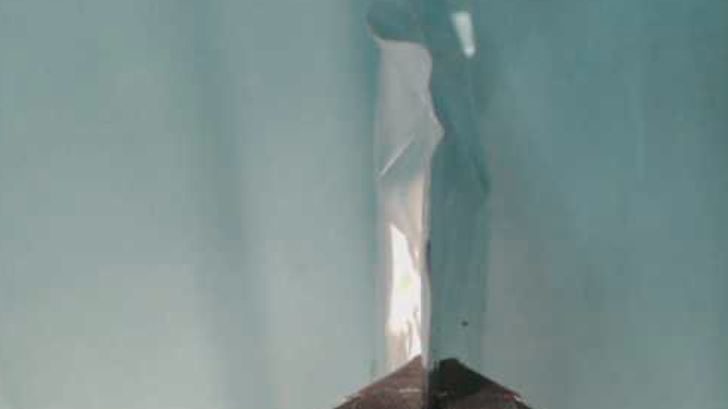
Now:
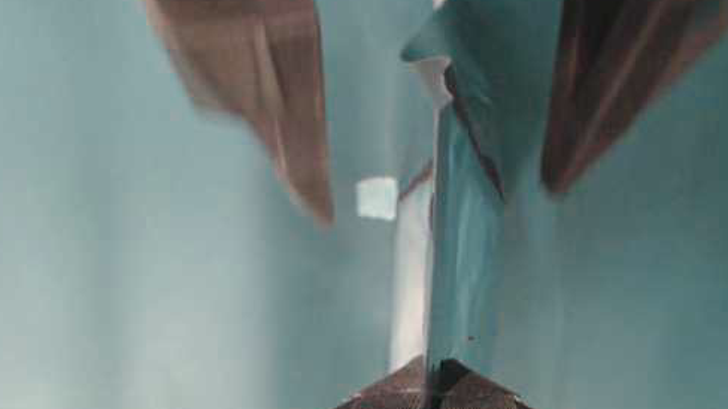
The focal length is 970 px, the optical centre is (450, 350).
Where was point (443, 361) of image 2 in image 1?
on the gripper
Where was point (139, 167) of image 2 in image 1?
[240, 36]
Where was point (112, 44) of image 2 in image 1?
out of view
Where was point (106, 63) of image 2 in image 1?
out of view
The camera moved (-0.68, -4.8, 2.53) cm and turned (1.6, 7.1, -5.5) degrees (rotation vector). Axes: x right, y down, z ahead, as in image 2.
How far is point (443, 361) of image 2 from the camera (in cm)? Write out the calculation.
Match in image 1: it moves with the camera, so can't triangulate
Estimated depth ≈ 14.5 cm
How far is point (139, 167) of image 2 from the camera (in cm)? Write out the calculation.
Match in image 1: (240, 36)
Lens distortion: small
Without the rotation = (240, 36) rotated by (-1.6, -7.1, 5.5) degrees = (144, 31)
Disparity in y = 31 - 167 = -136 px
Pixels from centre = 31 - 350 = -319 px
Depth = (focal length × move down - pixels from centre × move ahead) / disparity = (970 × (-4.8) - (-319) × 2.53) / (-136) = (-4656 - (-807.07)) / (-136) = -3848.93 / (-136) = 28.3 cm
